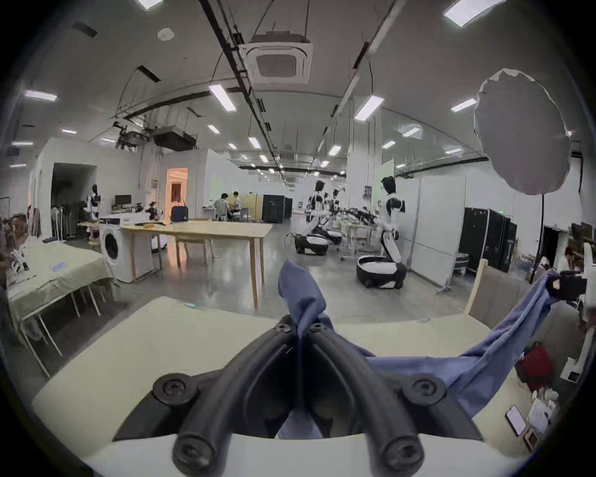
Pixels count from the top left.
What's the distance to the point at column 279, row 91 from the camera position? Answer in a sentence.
The point at column 279, row 91 sits 185.7 inches from the camera.
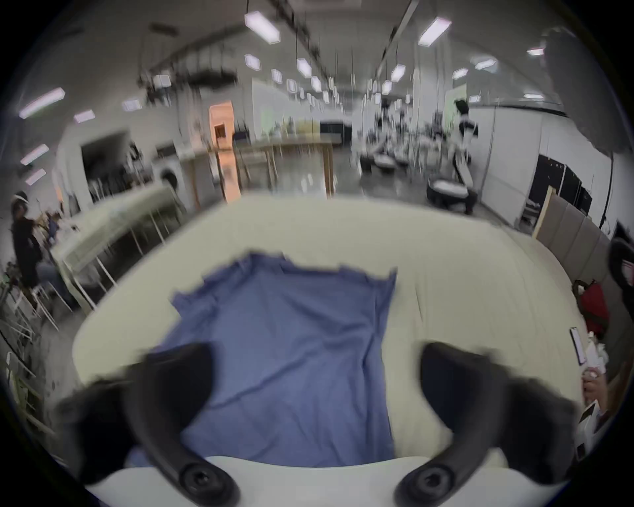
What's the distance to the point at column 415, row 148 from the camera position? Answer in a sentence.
The point at column 415, row 148 sits 135.9 inches from the camera.
